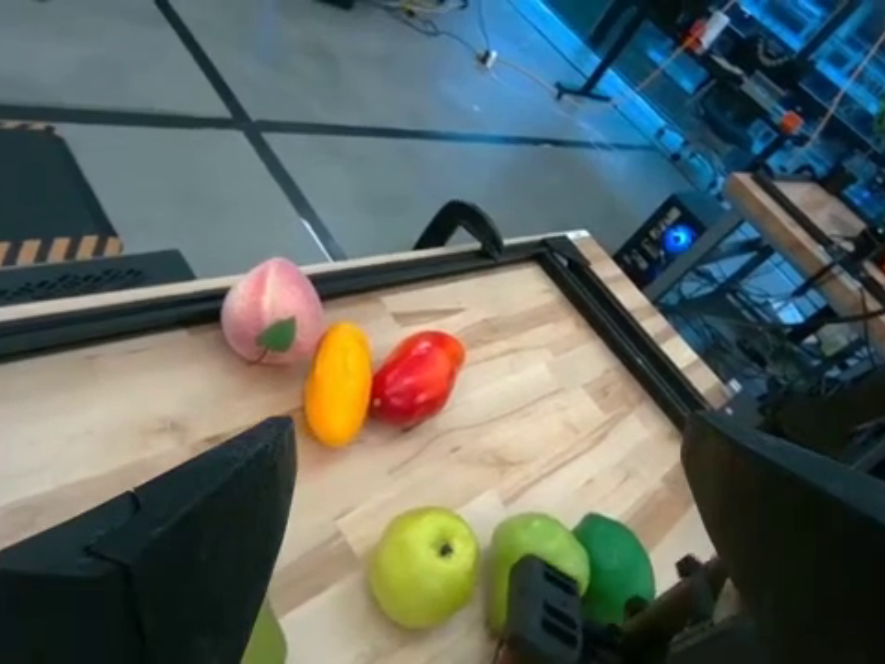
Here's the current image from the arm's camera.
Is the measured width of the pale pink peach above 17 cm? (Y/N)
N
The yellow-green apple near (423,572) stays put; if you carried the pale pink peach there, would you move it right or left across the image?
right
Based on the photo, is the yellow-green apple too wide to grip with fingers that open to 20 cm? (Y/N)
N
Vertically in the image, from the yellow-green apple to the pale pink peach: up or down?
up
